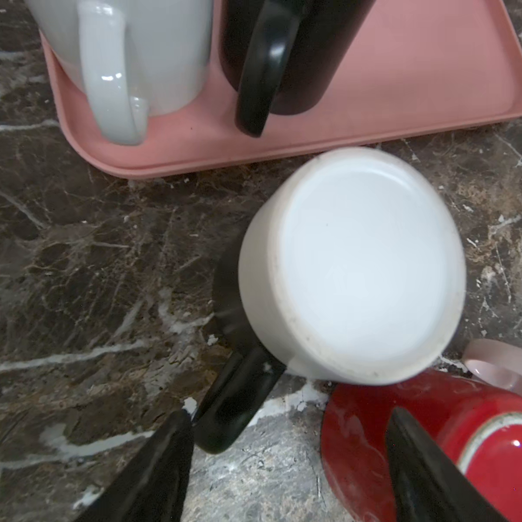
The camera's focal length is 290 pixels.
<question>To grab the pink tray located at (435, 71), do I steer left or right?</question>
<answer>Hmm, right.</answer>
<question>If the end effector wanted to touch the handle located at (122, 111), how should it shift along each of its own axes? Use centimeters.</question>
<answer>Move 6.6 centimeters left, 8.5 centimeters up and 7.1 centimeters forward.</answer>
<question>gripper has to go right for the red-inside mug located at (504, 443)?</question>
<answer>yes</answer>
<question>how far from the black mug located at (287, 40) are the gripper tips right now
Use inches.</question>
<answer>5.5 inches from the fingertips.</answer>
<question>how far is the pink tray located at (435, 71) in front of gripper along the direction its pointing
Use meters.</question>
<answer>Looks like 0.232 meters.</answer>
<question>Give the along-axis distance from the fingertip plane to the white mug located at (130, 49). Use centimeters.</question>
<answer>Roughly 8.7 centimeters.</answer>
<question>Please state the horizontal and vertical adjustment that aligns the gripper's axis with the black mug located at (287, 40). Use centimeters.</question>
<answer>It's 0.2 centimeters right and 11.0 centimeters up.</answer>
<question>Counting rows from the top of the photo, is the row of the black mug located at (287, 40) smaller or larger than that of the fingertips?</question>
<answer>The row number is smaller for the black mug located at (287, 40).</answer>
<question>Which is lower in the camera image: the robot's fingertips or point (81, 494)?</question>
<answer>Point (81, 494) is lower in the camera image.</answer>
